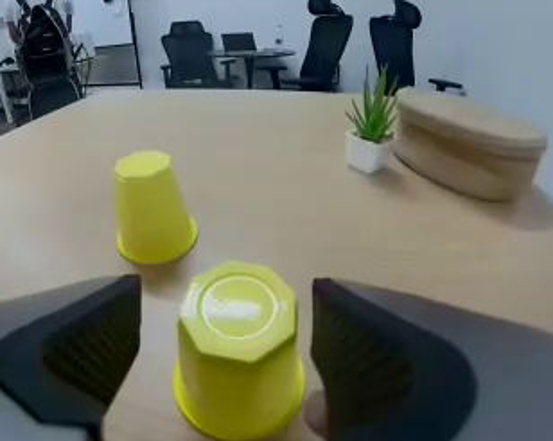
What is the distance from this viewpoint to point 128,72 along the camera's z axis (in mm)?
2328

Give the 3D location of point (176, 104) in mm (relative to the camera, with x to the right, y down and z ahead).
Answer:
(-234, -270, 567)

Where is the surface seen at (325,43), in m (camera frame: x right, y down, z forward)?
(0.361, -1.113, 1.508)

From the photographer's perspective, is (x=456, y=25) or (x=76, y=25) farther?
(x=76, y=25)

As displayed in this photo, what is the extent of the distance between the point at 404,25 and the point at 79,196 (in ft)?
6.420

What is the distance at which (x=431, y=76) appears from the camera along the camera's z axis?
1919mm

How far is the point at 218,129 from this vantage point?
44.4 cm

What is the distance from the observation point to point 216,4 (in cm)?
198.5

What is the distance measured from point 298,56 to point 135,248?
264.4 cm

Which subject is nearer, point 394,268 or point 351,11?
point 394,268

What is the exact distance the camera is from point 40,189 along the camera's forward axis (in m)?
0.269

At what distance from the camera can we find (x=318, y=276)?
0.220 metres

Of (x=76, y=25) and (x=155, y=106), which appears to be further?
(x=76, y=25)

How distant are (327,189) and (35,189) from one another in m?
0.372

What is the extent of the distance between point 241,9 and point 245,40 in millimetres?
489

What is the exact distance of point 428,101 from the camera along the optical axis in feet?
1.049

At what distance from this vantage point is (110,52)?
217.7 cm

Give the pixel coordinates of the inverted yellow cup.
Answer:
(236, 352)
